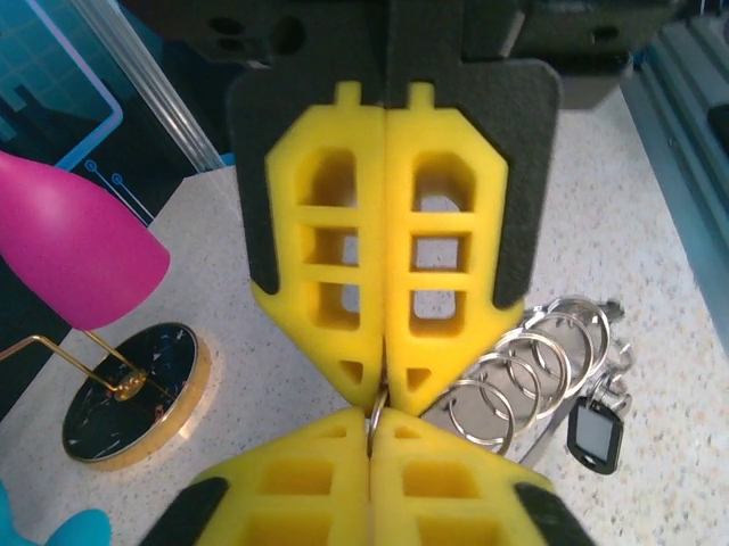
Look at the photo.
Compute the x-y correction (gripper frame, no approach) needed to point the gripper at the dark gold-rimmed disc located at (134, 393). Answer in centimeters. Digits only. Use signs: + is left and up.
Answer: 22.8, -22.5
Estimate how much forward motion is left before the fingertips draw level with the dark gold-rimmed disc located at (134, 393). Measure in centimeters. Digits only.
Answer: 25.5
